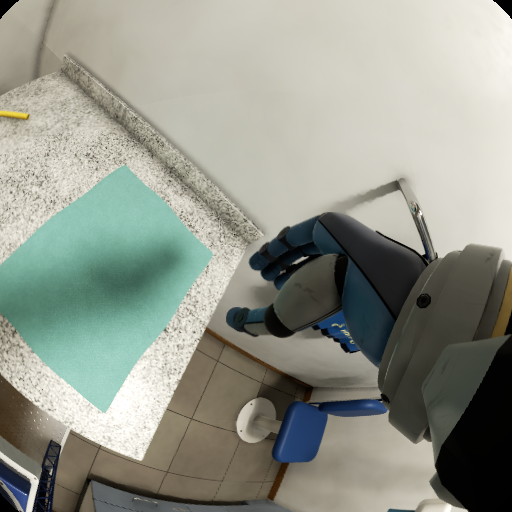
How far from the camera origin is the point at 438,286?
3.7 centimetres

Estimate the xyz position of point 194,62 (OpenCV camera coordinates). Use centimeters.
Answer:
(-11.6, -36.5, 26.5)

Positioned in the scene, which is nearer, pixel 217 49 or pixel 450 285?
pixel 450 285

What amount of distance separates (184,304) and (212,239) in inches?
6.75

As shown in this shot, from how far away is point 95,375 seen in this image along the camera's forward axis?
23.1cm

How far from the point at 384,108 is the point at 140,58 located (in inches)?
19.69

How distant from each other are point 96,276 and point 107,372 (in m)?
0.164

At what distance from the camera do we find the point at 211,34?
0.217 metres

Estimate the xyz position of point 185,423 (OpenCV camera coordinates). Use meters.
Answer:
(-0.440, 1.046, 0.970)

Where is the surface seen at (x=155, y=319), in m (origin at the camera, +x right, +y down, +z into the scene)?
(-0.183, 0.115, 0.341)

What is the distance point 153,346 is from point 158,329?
0.033m

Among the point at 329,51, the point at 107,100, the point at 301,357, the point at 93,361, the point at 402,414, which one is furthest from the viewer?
the point at 301,357

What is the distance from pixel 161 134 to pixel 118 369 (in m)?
0.498

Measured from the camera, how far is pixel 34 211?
0.733 ft

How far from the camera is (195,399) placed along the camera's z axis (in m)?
1.085

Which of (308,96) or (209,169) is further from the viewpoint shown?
(209,169)

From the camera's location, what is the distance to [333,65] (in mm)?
217

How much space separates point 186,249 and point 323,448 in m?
1.873

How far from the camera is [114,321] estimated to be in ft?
0.946

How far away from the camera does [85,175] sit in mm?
312

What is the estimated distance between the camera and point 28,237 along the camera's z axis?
20.9 centimetres

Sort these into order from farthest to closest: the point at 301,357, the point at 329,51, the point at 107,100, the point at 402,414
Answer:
the point at 301,357, the point at 107,100, the point at 329,51, the point at 402,414
